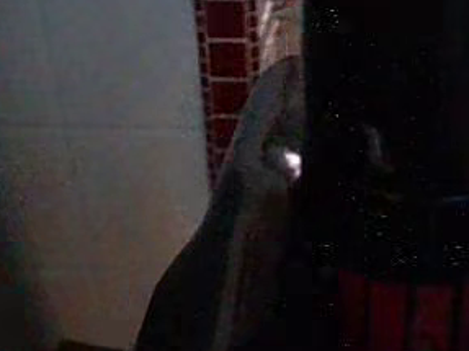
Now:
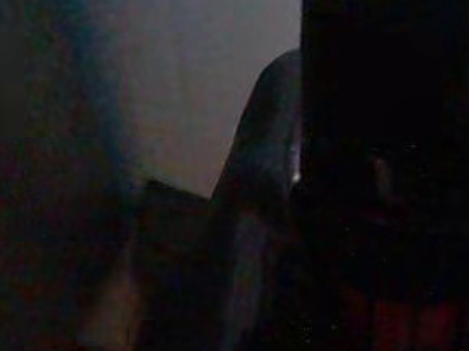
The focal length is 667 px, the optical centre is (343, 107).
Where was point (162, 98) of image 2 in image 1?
[73, 261]
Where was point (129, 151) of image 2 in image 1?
[42, 315]
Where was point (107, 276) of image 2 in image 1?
out of view
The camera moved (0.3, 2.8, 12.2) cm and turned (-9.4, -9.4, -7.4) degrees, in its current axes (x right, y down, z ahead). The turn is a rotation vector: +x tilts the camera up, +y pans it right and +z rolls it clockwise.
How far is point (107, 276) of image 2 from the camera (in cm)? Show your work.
In image 1: out of view, so can't triangulate
Estimated depth ≈ 87.2 cm
